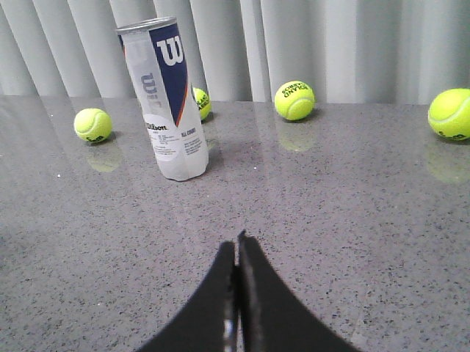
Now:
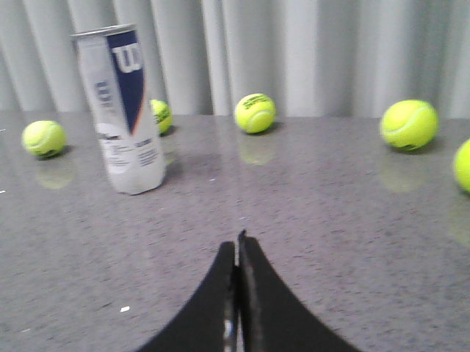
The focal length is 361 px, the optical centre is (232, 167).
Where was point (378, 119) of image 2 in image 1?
[425, 106]
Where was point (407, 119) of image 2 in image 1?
[459, 109]
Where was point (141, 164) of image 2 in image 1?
[187, 153]
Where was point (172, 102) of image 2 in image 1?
[210, 88]
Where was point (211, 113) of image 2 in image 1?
[249, 99]
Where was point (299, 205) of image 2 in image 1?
[346, 196]
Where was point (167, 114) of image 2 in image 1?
[207, 101]
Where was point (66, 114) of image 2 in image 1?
[110, 100]
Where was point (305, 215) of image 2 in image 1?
[352, 206]
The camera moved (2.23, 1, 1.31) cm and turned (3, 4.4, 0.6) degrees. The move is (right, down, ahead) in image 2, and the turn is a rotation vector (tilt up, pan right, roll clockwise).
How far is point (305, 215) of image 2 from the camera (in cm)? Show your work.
Same point in image 1: (352, 206)
Lens distortion: small
Corrected for the turn = (352, 206) rotated by (-3, -4.4, -0.6) degrees = (323, 223)
Parallax in x = 323 - 305 = 18 px
Pixels from centre = 323 - 232 = 91 px
Depth = (focal length * move right - pixels from centre * move ahead) / parallax = (361 * 2.23 - 91 * 1.31) / 18 = (805.03 - 119.21) / 18 = 685.82 / 18 = 38.1 cm
